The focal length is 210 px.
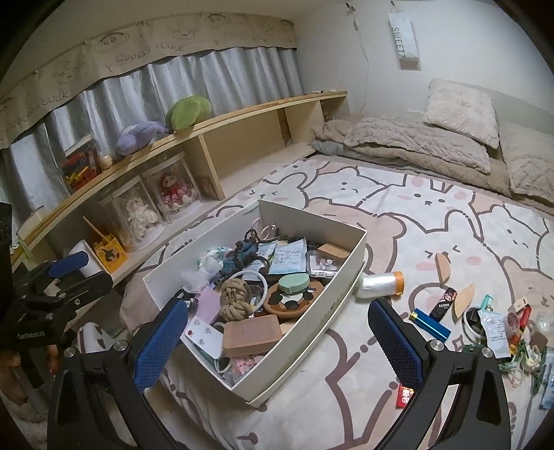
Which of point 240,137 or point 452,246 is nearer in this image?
point 452,246

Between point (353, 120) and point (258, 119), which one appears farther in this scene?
point (258, 119)

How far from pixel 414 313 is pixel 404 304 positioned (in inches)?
1.23

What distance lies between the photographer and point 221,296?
0.323 m

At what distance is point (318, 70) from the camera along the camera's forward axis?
110.1 centimetres

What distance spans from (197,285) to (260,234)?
191 millimetres

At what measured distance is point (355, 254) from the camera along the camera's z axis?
12.33 inches

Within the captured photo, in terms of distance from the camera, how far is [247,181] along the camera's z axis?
2.719 feet

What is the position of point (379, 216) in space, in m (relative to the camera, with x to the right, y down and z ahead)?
(0.280, -0.060, 0.546)

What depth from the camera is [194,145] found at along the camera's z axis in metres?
0.627

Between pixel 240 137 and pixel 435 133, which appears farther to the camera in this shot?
pixel 240 137

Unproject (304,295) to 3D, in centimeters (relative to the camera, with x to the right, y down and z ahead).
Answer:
(3.8, 8.6, 31.3)

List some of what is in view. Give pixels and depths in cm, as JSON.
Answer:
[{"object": "brown wooden block", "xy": [250, 334], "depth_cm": 24.8}, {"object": "dark lipstick-like tube", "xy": [446, 301], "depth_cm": 28.2}, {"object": "mint-green round compact", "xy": [294, 282], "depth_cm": 32.5}, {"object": "open cream rectangular cardboard box", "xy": [321, 311], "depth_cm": 27.2}, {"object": "small red packet", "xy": [405, 396], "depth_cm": 19.3}, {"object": "blue lighter", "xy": [431, 325], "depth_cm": 26.1}]

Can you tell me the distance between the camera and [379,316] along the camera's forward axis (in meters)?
0.093

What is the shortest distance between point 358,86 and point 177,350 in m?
1.511

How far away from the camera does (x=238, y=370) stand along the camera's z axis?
22.3 cm

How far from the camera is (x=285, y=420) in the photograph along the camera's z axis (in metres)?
0.213

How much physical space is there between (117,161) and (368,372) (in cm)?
73.9
